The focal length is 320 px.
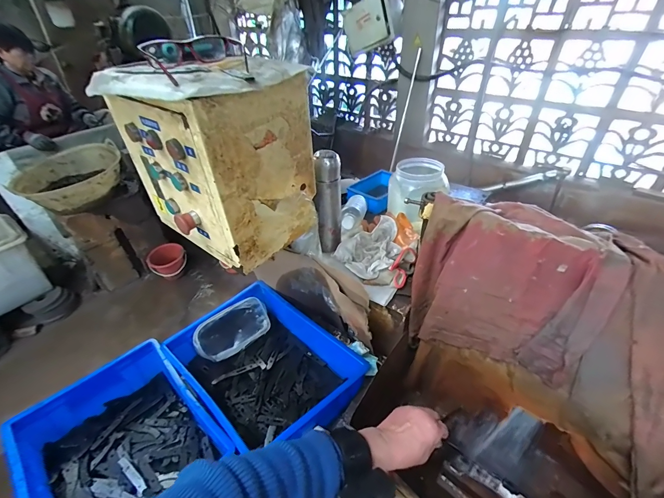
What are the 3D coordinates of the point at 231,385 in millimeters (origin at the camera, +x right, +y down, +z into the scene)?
(-247, 335, 789)

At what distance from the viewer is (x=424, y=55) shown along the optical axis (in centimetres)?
225.1

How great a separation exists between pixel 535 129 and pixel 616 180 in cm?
54.0

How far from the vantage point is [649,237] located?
1878 millimetres

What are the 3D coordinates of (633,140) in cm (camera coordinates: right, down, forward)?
(166.3, -59.9, 177.3)

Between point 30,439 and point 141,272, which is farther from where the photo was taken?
point 141,272

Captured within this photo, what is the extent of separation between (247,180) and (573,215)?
2.301m

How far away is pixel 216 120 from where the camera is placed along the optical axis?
412mm

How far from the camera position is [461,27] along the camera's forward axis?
6.839 ft

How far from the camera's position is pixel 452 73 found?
2.229 m

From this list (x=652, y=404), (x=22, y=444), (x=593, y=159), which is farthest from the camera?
(x=593, y=159)

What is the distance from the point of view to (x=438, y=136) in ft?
8.159

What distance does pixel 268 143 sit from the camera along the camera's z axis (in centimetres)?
49.4

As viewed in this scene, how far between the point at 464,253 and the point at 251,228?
36.3 cm

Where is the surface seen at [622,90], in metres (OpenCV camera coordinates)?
(1.560, -0.851, 1.725)

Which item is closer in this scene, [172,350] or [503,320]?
[503,320]

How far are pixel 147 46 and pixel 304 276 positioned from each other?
508mm

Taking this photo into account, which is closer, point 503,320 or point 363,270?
point 503,320

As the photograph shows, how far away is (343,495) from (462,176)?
2457mm

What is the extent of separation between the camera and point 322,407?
2.082 feet

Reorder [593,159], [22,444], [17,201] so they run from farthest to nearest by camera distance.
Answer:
[593,159]
[17,201]
[22,444]

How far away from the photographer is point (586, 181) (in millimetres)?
1962

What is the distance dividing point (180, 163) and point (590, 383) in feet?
2.196
